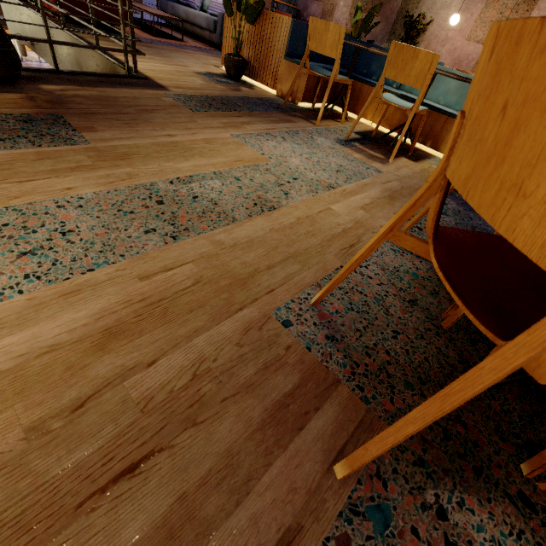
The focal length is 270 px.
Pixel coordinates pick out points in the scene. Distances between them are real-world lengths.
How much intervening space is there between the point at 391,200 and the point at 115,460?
2086 millimetres

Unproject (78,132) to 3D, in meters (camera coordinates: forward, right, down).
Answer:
(1.66, -1.18, -0.85)

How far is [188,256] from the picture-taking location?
1.11 metres

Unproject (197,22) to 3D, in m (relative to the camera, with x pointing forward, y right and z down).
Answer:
(5.68, -1.57, -5.21)

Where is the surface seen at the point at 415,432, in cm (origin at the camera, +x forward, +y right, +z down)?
(53, 27, 31)

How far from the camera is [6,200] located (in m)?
1.10

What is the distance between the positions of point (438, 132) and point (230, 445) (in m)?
3.96

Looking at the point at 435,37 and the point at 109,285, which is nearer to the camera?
the point at 109,285

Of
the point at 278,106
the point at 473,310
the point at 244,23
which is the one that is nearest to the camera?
the point at 473,310

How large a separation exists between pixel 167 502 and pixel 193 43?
7.20 m

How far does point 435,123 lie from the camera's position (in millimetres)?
3271

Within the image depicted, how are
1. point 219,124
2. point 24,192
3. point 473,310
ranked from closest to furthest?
point 473,310
point 24,192
point 219,124

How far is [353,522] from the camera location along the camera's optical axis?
2.03ft

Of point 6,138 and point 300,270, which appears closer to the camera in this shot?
point 300,270

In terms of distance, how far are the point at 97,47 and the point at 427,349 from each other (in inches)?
135

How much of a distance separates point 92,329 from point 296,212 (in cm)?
113

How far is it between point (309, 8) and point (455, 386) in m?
12.2

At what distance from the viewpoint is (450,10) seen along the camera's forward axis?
21.9 feet

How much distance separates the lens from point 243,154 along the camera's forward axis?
78.6 inches

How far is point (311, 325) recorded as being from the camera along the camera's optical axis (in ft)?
3.28

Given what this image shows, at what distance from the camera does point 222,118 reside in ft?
8.19

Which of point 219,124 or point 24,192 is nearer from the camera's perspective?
point 24,192

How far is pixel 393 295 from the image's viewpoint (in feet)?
4.04
